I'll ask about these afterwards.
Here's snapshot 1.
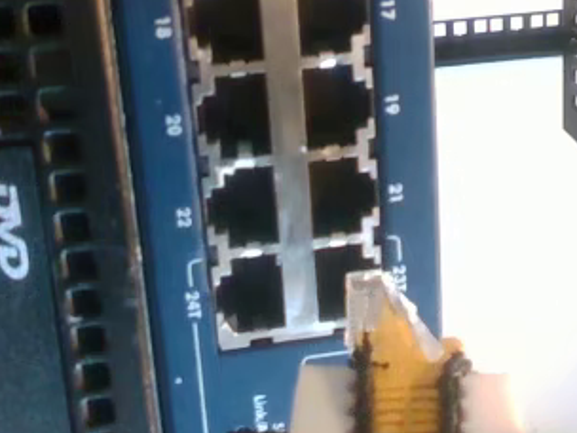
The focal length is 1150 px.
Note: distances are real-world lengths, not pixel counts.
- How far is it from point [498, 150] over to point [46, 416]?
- 2148 mm
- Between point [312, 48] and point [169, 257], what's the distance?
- 36 mm
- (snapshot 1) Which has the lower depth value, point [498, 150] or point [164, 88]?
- point [164, 88]
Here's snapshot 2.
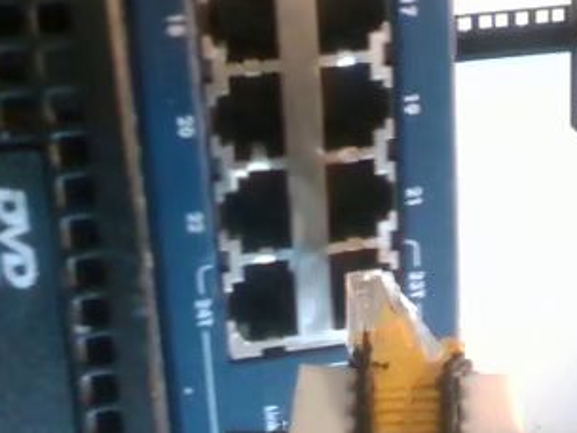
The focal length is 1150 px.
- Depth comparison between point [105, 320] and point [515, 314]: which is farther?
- point [515, 314]
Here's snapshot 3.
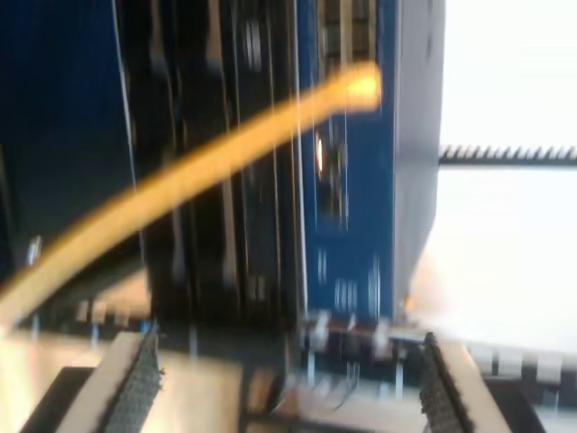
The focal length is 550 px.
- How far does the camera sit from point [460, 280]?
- 1044 mm
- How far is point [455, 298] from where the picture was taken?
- 1059 mm
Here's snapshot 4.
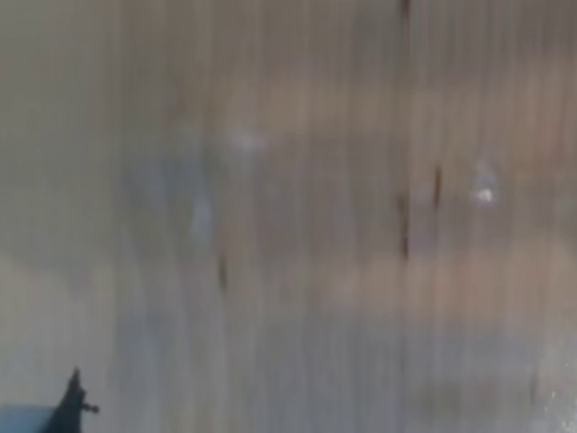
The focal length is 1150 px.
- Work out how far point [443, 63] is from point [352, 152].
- 19 mm
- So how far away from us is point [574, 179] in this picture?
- 171 mm
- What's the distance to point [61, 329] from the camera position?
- 187 mm
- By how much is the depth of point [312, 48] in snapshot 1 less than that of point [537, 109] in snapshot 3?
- 750 mm
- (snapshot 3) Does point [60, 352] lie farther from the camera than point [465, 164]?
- no
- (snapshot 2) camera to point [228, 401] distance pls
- 170 mm
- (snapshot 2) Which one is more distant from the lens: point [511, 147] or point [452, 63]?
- point [511, 147]
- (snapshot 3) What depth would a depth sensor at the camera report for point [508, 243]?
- 994 mm
